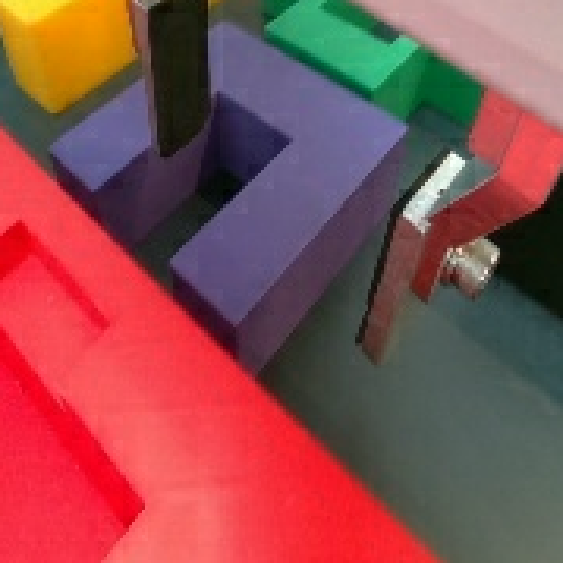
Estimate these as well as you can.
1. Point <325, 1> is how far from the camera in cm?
24.9 cm.
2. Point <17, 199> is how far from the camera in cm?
13.3 cm.
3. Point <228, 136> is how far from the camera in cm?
21.6 cm.
